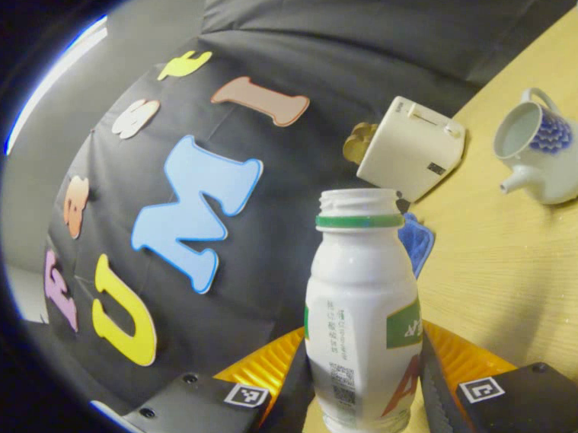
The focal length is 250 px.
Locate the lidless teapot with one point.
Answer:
[547,151]

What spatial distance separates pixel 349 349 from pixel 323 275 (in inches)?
1.49

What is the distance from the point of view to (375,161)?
1.313 ft

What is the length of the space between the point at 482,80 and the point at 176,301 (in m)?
1.071

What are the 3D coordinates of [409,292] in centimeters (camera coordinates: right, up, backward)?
(4.8, -3.6, -8.5)

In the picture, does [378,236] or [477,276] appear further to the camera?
[477,276]

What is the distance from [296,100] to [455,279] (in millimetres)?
621

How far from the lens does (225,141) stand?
587 mm

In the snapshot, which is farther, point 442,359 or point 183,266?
point 183,266

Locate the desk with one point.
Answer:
[554,269]

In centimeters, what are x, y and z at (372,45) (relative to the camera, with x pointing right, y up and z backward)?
(20.4, 60.1, -52.7)

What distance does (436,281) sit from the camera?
0.263 metres

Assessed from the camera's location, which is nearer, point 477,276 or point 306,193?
point 477,276

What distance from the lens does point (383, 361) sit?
7.9 centimetres

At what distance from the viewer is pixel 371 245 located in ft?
0.288

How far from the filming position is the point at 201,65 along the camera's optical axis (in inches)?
26.94

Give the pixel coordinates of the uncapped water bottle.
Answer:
(362,321)

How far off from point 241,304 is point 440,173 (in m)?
0.501

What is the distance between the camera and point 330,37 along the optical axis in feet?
1.875

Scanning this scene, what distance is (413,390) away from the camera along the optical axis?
82mm
